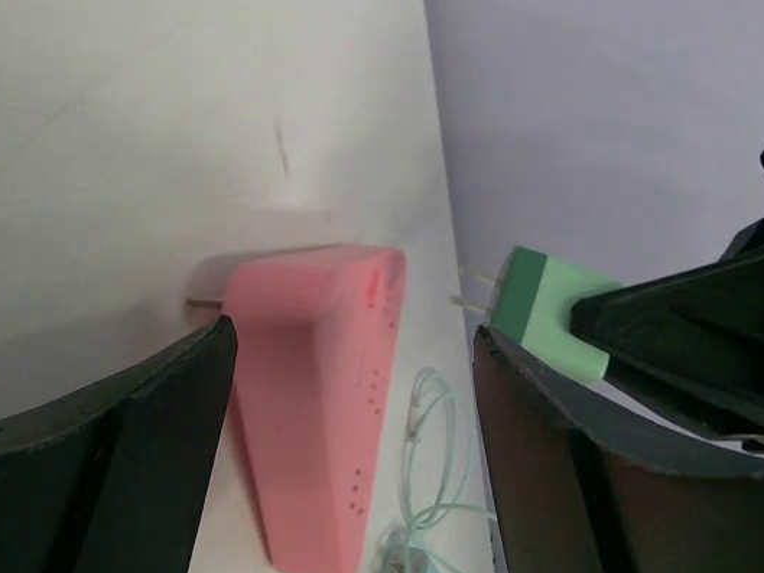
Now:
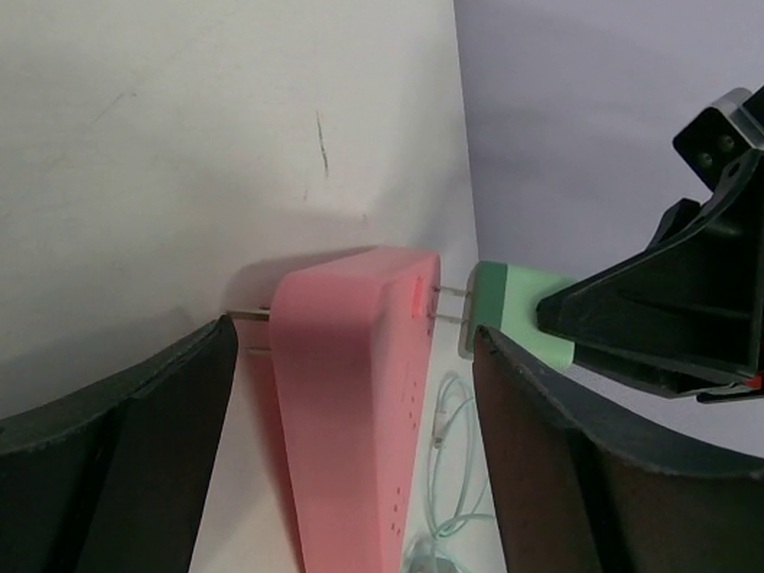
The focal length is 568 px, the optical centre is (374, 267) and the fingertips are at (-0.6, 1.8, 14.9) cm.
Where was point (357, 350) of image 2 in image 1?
[314, 340]
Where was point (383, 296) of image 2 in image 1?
[338, 289]
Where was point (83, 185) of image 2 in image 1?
[35, 185]
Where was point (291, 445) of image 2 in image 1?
[250, 430]
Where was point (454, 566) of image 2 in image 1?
[426, 555]
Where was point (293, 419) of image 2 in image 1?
[252, 405]
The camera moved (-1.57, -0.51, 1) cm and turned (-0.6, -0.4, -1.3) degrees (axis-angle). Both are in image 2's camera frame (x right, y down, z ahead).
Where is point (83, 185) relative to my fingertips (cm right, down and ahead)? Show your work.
Same point in image 1: (35, 185)
Lens distortion: small
With the camera's turn undone = (35, 185) rotated by (0.6, 0.4, 1.3) degrees = (42, 172)
Parallax in x = 42 - 83 = -41 px
Pixels from centre = 42 - 374 = -332 px
Depth = (focal length · move right - pixels from centre · move ahead) / parallax = (568 · (-1.57) - (-332) · 1) / (-41) = (-891.76 - (-332)) / (-41) = -559.76 / (-41) = 13.7 cm
Right of the camera = (x - centre x) · depth / focal length = (83 - 374) · 13.7 / 568 = -7.0 cm
Down from the camera = (y - centre y) · depth / focal length = (185 - 267) · 13.7 / 568 = -2.0 cm
Offset = (right, down, depth) - fingertips = (-7.0, -2.0, 13.7) - (-0.6, 1.8, 14.9) = (-6.4, -3.8, -1.2) cm
If I closed now, would that point be between the fingertips? no
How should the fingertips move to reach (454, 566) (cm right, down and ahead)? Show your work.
Same point in image 1: (426, 555)
Lens distortion: small
With the camera's turn undone = (426, 555) rotated by (0.6, 0.4, 1.3) degrees = (423, 549)
Parallax in x = 423 - 454 = -31 px
Pixels from centre = 423 - 374 = 49 px
Depth = (focal length · move right - pixels from centre · move ahead) / parallax = (568 · (-1.57) - 49 · 1) / (-31) = (-891.76 - 49) / (-31) = -940.76 / (-31) = 30.3 cm
Right of the camera ≈ 4.3 cm
Down from the camera ≈ 16.1 cm
Offset = (right, down, depth) - fingertips = (4.3, 16.1, 30.3) - (-0.6, 1.8, 14.9) = (4.9, 14.3, 15.4) cm
If I closed now, would that point be between the fingertips? no
